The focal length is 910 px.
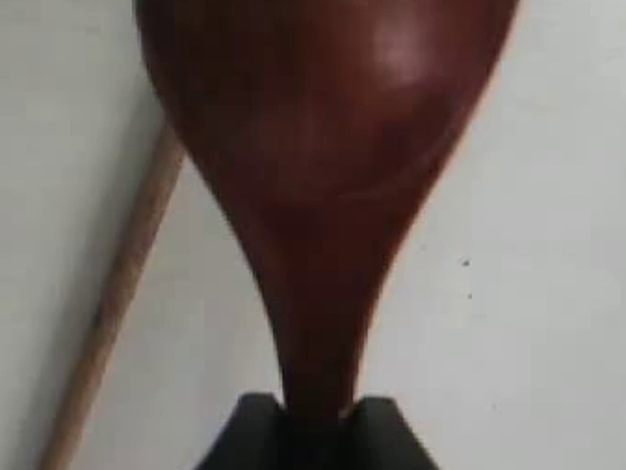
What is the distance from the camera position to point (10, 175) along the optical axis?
177 millimetres

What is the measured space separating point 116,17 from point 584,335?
0.20 metres

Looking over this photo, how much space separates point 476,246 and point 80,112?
12.7 cm

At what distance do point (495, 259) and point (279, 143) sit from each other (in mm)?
182

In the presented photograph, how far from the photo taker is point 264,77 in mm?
94

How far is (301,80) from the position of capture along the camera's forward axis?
0.09 metres

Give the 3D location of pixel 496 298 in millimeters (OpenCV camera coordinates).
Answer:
(55, 19, 278)

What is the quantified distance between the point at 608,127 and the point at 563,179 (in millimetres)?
20

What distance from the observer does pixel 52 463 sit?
0.21 metres

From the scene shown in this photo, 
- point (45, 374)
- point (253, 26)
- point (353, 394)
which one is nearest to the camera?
point (253, 26)

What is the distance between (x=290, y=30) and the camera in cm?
9.2

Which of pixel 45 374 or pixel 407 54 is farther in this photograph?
pixel 45 374

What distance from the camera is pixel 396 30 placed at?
0.09 meters

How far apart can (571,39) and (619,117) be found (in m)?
0.04

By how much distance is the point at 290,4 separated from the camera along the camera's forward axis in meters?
0.09

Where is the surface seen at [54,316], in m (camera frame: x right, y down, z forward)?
(-0.056, 0.018, 0.198)

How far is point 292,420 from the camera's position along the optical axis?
0.11 meters

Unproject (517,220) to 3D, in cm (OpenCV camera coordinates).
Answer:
(5.9, -0.4, 26.5)

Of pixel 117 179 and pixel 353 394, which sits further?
pixel 117 179

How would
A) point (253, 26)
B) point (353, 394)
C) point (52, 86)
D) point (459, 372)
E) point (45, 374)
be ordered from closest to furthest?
point (253, 26) < point (353, 394) < point (52, 86) < point (45, 374) < point (459, 372)

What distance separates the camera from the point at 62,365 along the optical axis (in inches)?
8.08

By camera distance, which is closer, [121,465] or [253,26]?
[253,26]

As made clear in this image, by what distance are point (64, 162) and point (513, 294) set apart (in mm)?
152
